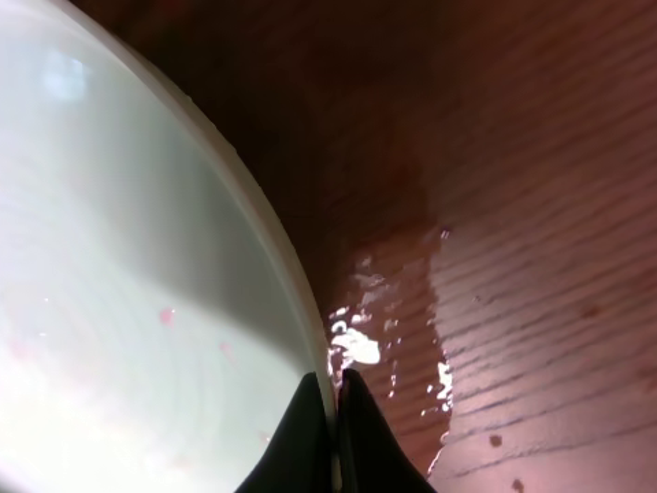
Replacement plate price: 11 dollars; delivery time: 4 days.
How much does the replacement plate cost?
The replacement plate costs 11 dollars.
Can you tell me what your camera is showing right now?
Dark gripper tips are at the rim of a white, round, plate-like object with small pinkish spots, on a dark reddish-brown wood-grain surface with a shiny wet patch.
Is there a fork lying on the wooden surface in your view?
No, there isn't.
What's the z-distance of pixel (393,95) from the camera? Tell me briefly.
11.1 centimetres.
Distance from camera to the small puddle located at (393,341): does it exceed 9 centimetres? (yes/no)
Yes.
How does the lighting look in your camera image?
The light is uneven, with bright glare on the white object and the wet patch while the upper part of the wood is dark.
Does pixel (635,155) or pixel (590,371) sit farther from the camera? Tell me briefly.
The more distant is pixel (590,371).
